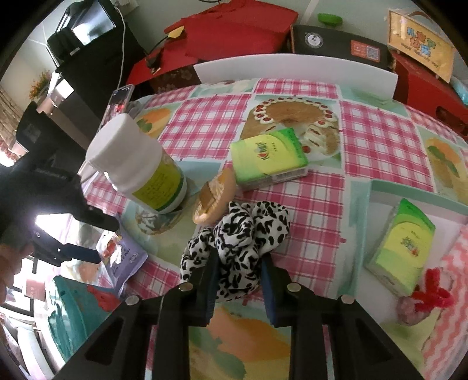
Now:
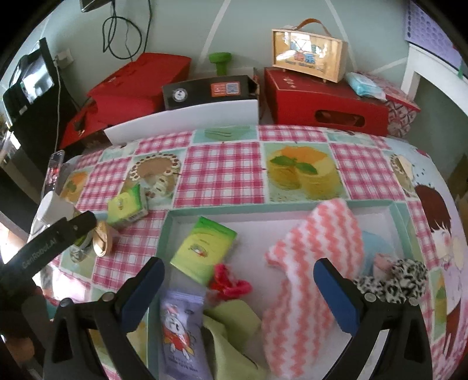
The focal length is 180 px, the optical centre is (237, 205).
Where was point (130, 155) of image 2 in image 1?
[247, 93]
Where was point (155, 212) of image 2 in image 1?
[317, 175]
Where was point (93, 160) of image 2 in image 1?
[179, 96]
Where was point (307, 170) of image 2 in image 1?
[453, 170]
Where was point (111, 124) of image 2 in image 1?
[205, 60]
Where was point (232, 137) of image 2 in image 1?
[385, 107]
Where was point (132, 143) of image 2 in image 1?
[244, 80]
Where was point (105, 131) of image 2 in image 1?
[196, 66]
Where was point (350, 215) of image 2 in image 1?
out of view
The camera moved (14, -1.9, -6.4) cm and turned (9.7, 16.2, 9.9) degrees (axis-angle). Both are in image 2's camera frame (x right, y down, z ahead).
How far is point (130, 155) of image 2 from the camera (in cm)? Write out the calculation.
Same point in image 1: (247, 93)
Lens distortion: too large to triangulate
Estimated depth ≈ 31.0 cm
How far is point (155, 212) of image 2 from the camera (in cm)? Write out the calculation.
Same point in image 1: (317, 175)
Lens distortion: too large to triangulate
Estimated depth ≈ 23.6 cm
